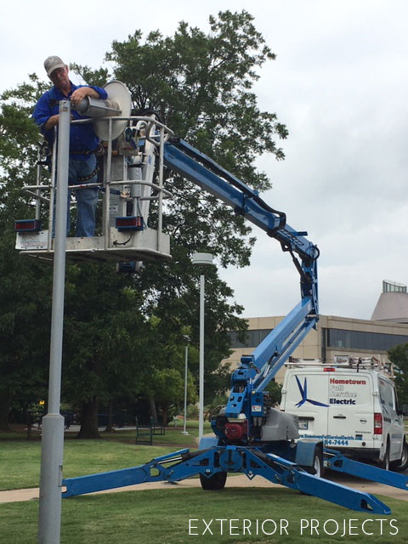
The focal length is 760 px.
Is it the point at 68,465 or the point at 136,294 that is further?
the point at 136,294

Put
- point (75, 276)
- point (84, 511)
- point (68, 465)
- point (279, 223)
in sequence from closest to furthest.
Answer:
point (84, 511), point (279, 223), point (68, 465), point (75, 276)

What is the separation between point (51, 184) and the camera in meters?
7.54

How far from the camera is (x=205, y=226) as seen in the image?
3253 cm

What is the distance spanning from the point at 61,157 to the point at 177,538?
4.53 m

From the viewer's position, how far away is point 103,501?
12.0m

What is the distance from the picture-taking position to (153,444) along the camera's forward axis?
28891 millimetres

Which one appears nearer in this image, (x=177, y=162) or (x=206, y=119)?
(x=177, y=162)

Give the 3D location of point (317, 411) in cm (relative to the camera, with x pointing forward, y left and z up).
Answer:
(1673, -249, -307)

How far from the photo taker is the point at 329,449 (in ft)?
49.0

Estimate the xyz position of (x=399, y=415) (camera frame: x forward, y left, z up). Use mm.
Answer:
(18688, -4808, -3515)

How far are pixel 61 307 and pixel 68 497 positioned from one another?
20.3ft

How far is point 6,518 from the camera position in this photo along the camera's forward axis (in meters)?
10.3

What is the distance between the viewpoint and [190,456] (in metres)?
12.3

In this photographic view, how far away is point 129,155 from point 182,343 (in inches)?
1070

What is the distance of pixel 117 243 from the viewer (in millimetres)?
7336

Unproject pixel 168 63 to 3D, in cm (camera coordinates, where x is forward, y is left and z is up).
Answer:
(3366, 156, 922)

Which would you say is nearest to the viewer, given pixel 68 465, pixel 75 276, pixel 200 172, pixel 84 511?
pixel 84 511

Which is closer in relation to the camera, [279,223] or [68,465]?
[279,223]

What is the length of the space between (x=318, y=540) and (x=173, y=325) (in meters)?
24.9

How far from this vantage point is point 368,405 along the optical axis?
16344 mm

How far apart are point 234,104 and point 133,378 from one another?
13.2m

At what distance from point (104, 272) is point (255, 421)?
61.2 feet
